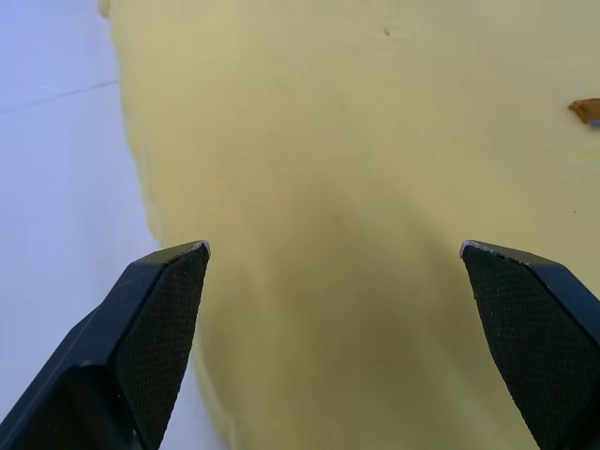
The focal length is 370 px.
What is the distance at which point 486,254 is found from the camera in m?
0.091

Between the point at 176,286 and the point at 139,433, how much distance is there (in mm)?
28

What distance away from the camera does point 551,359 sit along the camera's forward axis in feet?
0.218

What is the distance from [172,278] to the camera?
77mm

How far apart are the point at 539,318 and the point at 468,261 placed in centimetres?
3.1

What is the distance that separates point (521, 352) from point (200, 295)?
0.076m

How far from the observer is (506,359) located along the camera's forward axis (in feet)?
0.263

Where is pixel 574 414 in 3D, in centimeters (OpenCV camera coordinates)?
(4.6, 3.2, 6.1)

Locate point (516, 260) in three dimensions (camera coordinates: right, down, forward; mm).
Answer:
(47, 8, 78)

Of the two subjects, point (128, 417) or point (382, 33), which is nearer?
point (128, 417)

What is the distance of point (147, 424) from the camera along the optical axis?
0.066 metres

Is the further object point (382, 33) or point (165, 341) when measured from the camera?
point (382, 33)

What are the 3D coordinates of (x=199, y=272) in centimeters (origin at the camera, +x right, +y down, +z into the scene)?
(-2.6, 1.3, 9.6)

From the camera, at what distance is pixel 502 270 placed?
0.273 feet

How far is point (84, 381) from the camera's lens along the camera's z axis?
5.5 centimetres

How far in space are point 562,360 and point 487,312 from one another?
1.04 inches

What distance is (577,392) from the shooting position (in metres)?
0.060

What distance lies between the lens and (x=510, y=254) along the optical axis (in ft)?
0.273

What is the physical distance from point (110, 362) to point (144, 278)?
18 mm

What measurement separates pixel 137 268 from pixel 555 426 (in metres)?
0.083
